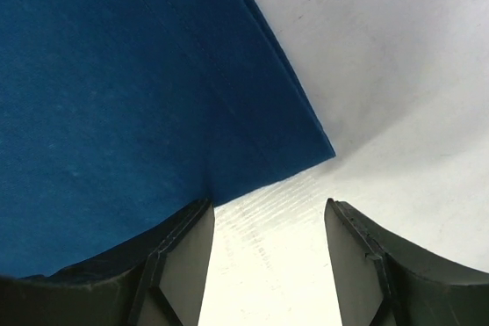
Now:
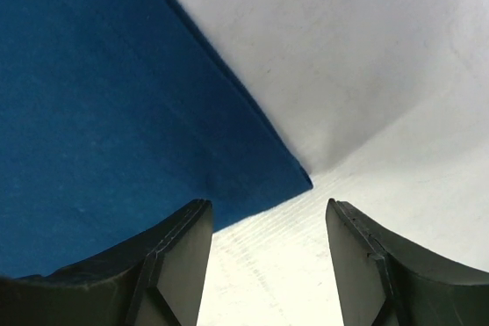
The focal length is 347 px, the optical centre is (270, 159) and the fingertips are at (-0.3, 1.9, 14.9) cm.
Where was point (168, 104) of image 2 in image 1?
[184, 47]
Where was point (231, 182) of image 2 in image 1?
[247, 146]
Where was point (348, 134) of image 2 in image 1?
[378, 97]
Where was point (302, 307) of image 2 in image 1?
[305, 290]
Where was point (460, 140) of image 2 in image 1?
out of view
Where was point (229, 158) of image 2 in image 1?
[248, 118]
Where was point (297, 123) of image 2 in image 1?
[325, 81]
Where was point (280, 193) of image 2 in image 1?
[298, 162]
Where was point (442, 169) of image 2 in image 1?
[468, 142]
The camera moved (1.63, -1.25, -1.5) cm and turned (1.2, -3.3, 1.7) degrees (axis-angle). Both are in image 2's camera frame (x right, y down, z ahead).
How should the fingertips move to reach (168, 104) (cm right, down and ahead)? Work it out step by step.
Match in image 1: (184, 47)
Lens distortion: small
Corrected for the turn = (184, 47) rotated by (-1.2, 3.3, -1.7) degrees = (202, 59)
Shift in y = 59 - 104 = -45 px
Pixels from centre = 59 - 159 = -100 px
Depth = (focal length * move down - pixels from centre * move ahead) / shift = (347 * (-1.25) - (-100) * (-1.5)) / (-45) = (-433.75 - 150) / (-45) = -583.75 / (-45) = 13.0 cm
Right of the camera = (x - centre x) * depth / focal length = (168 - 270) * 13.0 / 347 = -3.8 cm
Down from the camera = (y - centre y) * depth / focal length = (104 - 159) * 13.0 / 347 = -2.1 cm
From the fingertips = (right, down, depth) - fingertips = (-3.8, -2.1, 13.0) - (-0.3, 1.9, 14.9) = (-3.5, -4.0, -1.9) cm
Would closing now pinch that exact spot? no
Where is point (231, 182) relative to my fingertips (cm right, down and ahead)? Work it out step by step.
Match in image 1: (247, 146)
Lens distortion: small
Corrected for the turn = (247, 146) rotated by (-1.2, 3.3, -1.7) degrees = (267, 154)
Shift in x = 267 - 231 = 36 px
Pixels from centre = 267 - 270 = -3 px
Depth = (focal length * move right - pixels from centre * move ahead) / shift = (347 * 1.63 - (-3) * (-1.5)) / 36 = (565.61 - 4.5) / 36 = 561.11 / 36 = 15.6 cm
Right of the camera = (x - centre x) * depth / focal length = (231 - 270) * 15.6 / 347 = -1.8 cm
Down from the camera = (y - centre y) * depth / focal length = (182 - 159) * 15.6 / 347 = 1.0 cm
From the fingertips = (right, down, depth) - fingertips = (-1.8, 1.0, 15.6) - (-0.3, 1.9, 14.9) = (-1.5, -0.9, 0.7) cm
Would closing now pinch that exact spot? maybe
